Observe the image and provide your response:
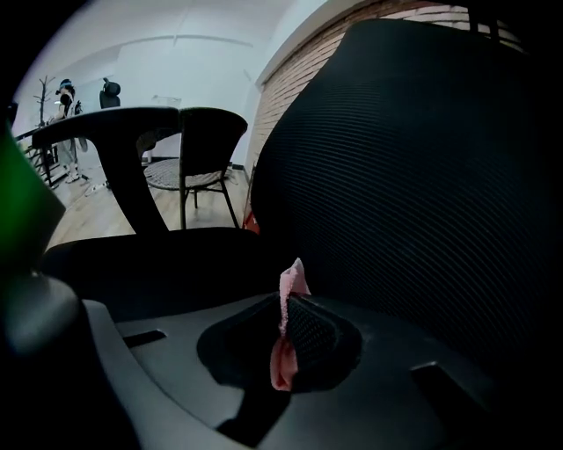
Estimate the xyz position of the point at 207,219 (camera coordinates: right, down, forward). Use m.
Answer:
(-0.587, -0.039, 0.933)

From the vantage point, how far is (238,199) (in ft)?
4.379

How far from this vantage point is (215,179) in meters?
0.622

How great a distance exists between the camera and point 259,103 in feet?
5.351

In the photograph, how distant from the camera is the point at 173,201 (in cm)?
97.7

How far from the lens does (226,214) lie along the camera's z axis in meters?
1.059

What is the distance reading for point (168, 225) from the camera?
755 mm

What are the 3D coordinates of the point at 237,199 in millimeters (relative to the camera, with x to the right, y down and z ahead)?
(-479, -265, 1329)

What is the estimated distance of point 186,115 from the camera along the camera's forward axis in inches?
11.21

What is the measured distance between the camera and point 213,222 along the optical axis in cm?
92.5

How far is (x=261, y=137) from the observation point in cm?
129.9
